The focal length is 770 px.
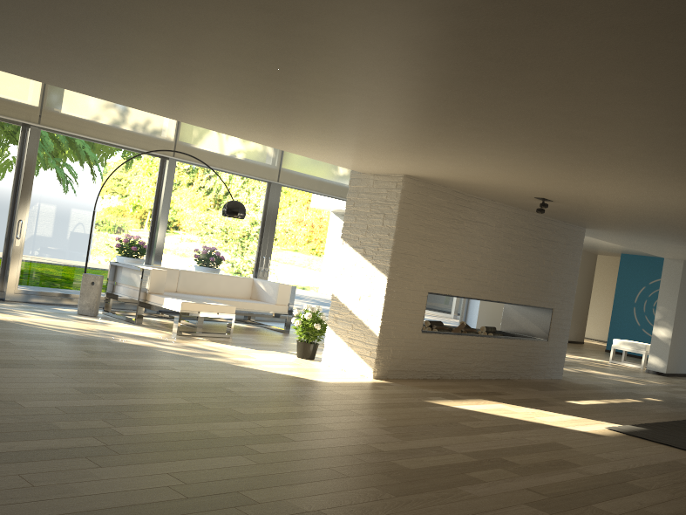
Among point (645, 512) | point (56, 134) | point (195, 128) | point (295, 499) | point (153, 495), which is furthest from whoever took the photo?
point (195, 128)

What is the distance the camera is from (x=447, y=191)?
785 centimetres

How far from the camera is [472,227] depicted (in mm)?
8234

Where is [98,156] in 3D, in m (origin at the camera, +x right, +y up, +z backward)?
(-3.05, 1.26, -9.55)

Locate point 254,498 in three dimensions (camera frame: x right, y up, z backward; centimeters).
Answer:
(-37, -101, -321)

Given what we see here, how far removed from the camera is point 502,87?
12.0 ft

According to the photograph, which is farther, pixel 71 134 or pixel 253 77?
pixel 71 134

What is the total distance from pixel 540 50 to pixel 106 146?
24.9 ft

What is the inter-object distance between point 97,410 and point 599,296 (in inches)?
759

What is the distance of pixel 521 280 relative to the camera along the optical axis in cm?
906

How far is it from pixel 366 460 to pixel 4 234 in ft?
20.9

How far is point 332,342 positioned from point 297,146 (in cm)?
217

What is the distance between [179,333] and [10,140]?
3079 mm

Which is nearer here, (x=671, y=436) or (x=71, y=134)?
(x=671, y=436)

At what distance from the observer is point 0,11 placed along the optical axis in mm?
3564

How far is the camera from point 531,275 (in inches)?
362

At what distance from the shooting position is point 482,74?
349 centimetres

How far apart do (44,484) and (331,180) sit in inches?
381

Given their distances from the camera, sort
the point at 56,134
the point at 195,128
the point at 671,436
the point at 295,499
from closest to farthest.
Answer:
the point at 295,499 < the point at 671,436 < the point at 56,134 < the point at 195,128

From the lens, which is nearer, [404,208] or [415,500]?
[415,500]

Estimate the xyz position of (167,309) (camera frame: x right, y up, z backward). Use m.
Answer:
(-1.93, -0.57, -8.40)

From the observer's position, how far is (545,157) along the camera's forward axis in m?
5.35

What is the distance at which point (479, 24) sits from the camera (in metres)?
2.83
